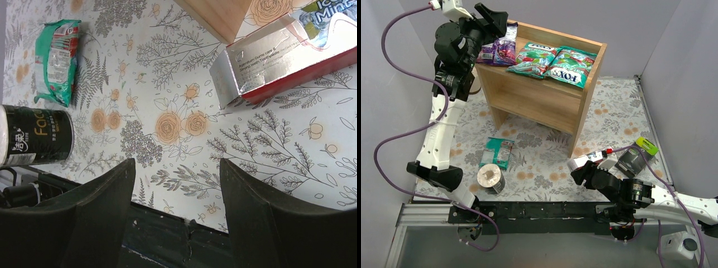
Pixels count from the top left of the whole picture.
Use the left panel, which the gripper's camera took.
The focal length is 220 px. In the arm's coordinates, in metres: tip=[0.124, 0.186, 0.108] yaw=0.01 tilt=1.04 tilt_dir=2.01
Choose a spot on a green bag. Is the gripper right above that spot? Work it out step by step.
Green bag: at (56, 58)
Spot straight below the gripper: (232, 156)
Error right in the picture ≈ -0.302 m
Error up in the picture ≈ 0.161 m
Picture right, in the arm's axes = (cos(yaw), sin(yaw)) = (cos(0.01), sin(0.01)) = (1.000, 0.010)
Picture up, in the arm's axes = (-sin(yaw), cos(yaw)) = (-0.010, 1.000)
Move = error right × picture right + error up × picture up = -0.302 × (1.000, 0.010) + 0.161 × (-0.010, 1.000) = (-0.304, 0.158) m
New position = tip + move = (0.124, 0.186) + (-0.304, 0.158) = (-0.180, 0.344) m
Distance to move = √((-0.304)² + 0.158²) = 0.343 m
Lined up (within 0.02 m)? 0.343 ≥ 0.02, so no
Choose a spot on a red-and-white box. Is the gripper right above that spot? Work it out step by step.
Red-and-white box: at (285, 55)
Spot straight below the gripper: (232, 156)
Error right in the picture ≈ 0.059 m
Error up in the picture ≈ 0.081 m
Picture right, in the arm's axes = (cos(yaw), sin(yaw)) = (cos(0.01), sin(0.01)) = (1.000, 0.010)
Picture up, in the arm's axes = (-sin(yaw), cos(yaw)) = (-0.010, 1.000)
Move = error right × picture right + error up × picture up = 0.059 × (1.000, 0.010) + 0.081 × (-0.010, 1.000) = (0.058, 0.082) m
New position = tip + move = (0.124, 0.186) + (0.058, 0.082) = (0.182, 0.268) m
Distance to move = √(0.058² + 0.082²) = 0.100 m
Lined up (within 0.02 m)? 0.100 ≥ 0.02, so no
